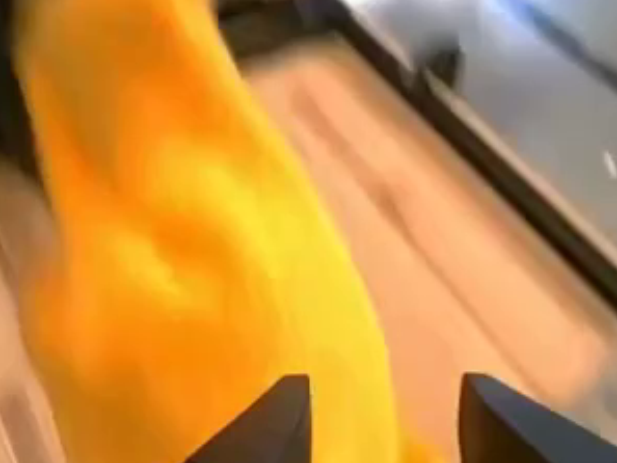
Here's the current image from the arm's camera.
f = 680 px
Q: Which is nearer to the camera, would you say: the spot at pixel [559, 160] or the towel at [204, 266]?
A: The towel at [204, 266]
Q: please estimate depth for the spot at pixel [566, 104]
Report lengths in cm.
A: 205.0 centimetres
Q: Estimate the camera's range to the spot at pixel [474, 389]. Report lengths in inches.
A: 3.8 inches
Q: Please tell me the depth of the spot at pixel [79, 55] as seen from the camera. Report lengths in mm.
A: 166 millimetres
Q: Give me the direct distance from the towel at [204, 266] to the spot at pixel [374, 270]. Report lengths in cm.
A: 36.5 centimetres
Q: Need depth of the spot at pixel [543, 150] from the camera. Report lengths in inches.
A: 75.2 inches
